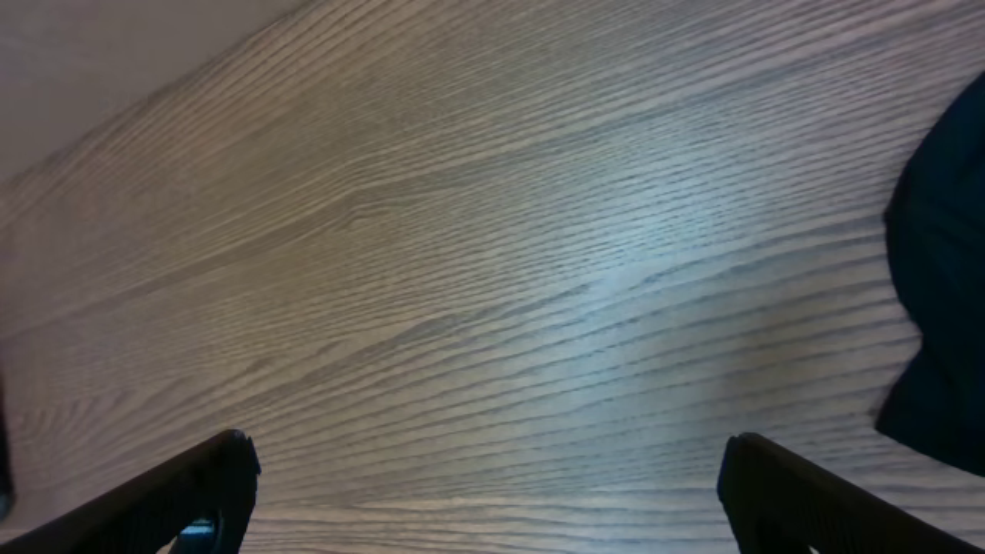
Prompt: What distance is the black garment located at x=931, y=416 from the robot's fingertips? A rough figure will do.
Response: Roughly 248 mm.

